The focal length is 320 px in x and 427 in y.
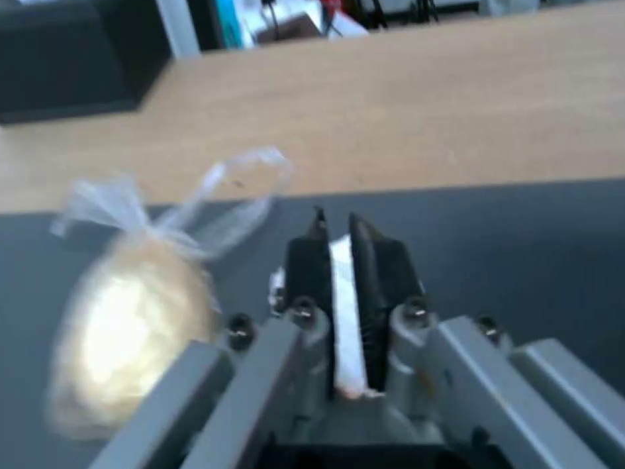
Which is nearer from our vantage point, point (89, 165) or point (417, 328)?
point (417, 328)

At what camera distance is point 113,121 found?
1.237 feet

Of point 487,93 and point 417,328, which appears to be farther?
point 487,93

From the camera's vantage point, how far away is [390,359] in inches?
3.76

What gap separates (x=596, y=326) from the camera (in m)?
0.17

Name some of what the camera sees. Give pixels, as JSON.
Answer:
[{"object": "crumpled white tissue", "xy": [345, 314]}]

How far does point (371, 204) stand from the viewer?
24.3 cm

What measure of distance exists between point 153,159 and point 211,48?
0.34 m

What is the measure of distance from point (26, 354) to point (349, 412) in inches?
8.44

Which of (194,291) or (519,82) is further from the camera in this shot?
(519,82)

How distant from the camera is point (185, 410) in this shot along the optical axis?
0.06 m

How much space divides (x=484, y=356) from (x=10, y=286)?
0.32 metres

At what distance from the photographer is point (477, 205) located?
229 millimetres

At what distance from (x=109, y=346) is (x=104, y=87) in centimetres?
31.3

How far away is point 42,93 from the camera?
0.38 meters

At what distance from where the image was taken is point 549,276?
19.0 centimetres

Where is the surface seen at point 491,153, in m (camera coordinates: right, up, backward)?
(0.145, 0.049, -0.260)

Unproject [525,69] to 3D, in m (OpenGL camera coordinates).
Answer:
(0.218, 0.127, -0.327)
